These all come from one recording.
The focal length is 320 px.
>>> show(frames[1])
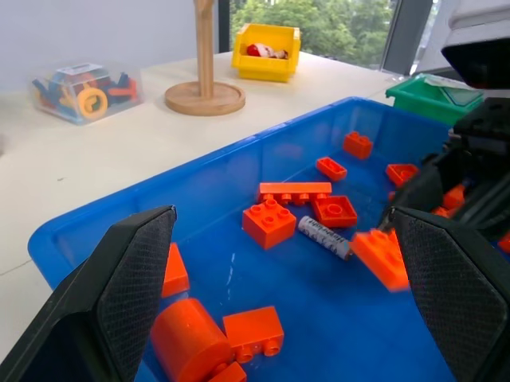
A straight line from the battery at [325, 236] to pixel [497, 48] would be 0.155 m long.
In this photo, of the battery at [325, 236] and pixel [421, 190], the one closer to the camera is pixel [421, 190].
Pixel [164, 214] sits 0.093 m from the camera.
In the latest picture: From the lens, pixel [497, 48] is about 0.127 m away.
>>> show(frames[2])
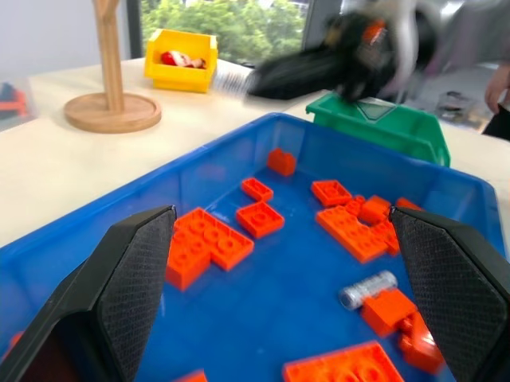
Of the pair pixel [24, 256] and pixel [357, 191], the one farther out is pixel [357, 191].
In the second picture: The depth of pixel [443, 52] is 0.259 m.
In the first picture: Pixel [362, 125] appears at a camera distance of 0.371 m.
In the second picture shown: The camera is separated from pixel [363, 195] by 0.347 m.
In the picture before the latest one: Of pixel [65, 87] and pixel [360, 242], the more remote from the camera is pixel [65, 87].
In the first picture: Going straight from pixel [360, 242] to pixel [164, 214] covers 0.121 m.
